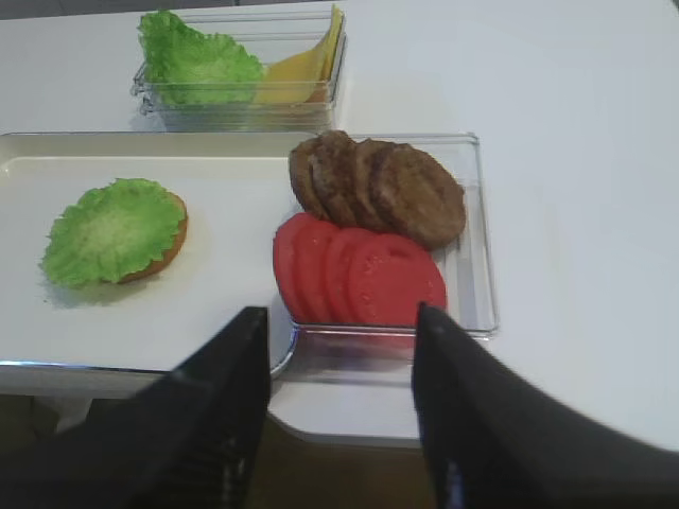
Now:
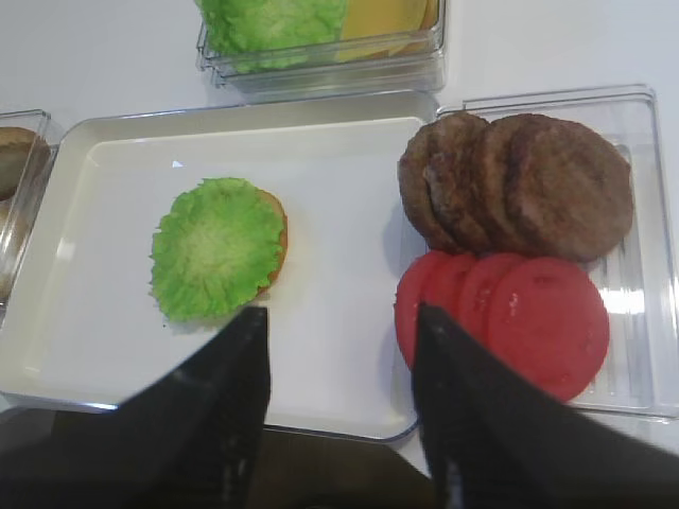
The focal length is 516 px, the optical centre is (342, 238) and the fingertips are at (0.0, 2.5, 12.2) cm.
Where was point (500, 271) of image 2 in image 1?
[361, 241]
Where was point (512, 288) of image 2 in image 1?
[370, 252]
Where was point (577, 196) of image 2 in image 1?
[423, 198]
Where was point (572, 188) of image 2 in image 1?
[419, 192]
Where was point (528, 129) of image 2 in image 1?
[389, 146]
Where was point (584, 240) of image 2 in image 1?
[427, 227]
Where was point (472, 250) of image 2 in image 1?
[341, 227]
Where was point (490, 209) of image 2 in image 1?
[358, 193]
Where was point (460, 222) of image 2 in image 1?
[334, 197]
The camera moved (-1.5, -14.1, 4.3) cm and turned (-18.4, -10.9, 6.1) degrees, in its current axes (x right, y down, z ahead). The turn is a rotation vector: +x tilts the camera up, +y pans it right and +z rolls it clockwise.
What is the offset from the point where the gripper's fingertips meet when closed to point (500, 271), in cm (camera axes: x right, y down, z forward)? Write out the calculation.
In image 1: (361, 241)
Lens distortion: small
With the camera's turn undone = (361, 241) rotated by (18.4, 10.9, -6.1) degrees = (456, 59)
Parallax in y = 59 - 271 = -212 px
Pixels from centre = 59 - 238 = -179 px
Depth = (focal length * move down - pixels from centre * move ahead) / parallax = (516 * (-14.1) - (-179) * 4.3) / (-212) = (-7275.6 - (-769.7)) / (-212) = -6505.9 / (-212) = 30.7 cm
Right of the camera = (x - centre x) * depth / focal length = (500 - 342) * 30.7 / 516 = 9.4 cm
Down from the camera = (y - centre y) * depth / focal length = (271 - 238) * 30.7 / 516 = 2.0 cm
Offset = (right, down, depth) - fingertips = (9.4, 2.0, 30.7) - (0.0, 2.5, 12.2) = (9.4, -0.5, 18.5) cm
Between the fingers? no
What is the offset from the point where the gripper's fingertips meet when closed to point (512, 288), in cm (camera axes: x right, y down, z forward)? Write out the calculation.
In image 1: (370, 252)
Lens distortion: small
With the camera's turn undone = (370, 252) rotated by (18.4, 10.9, -6.1) degrees = (467, 70)
Parallax in y = 70 - 288 = -218 px
Pixels from centre = 70 - 238 = -168 px
Depth = (focal length * move down - pixels from centre * move ahead) / parallax = (516 * (-14.1) - (-168) * 4.3) / (-218) = (-7275.6 - (-722.4)) / (-218) = -6553.2 / (-218) = 30.1 cm
Right of the camera = (x - centre x) * depth / focal length = (512 - 342) * 30.1 / 516 = 9.9 cm
Down from the camera = (y - centre y) * depth / focal length = (288 - 238) * 30.1 / 516 = 2.9 cm
Offset = (right, down, depth) - fingertips = (9.9, 2.9, 30.1) - (0.0, 2.5, 12.2) = (9.9, 0.4, 17.9) cm
Between the fingers? no
